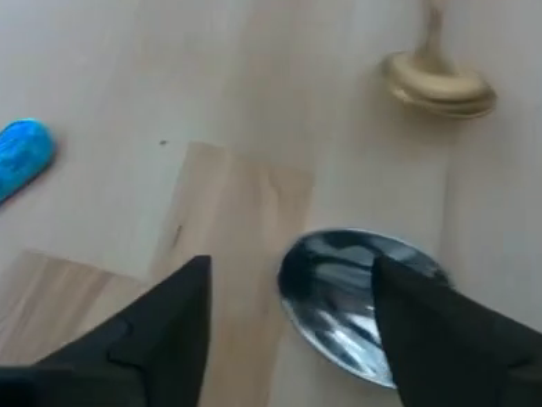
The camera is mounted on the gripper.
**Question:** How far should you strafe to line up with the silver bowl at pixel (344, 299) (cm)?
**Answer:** Around 1.5cm to the right.

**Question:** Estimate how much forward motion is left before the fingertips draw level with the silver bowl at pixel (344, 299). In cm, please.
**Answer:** It's 0.8cm.

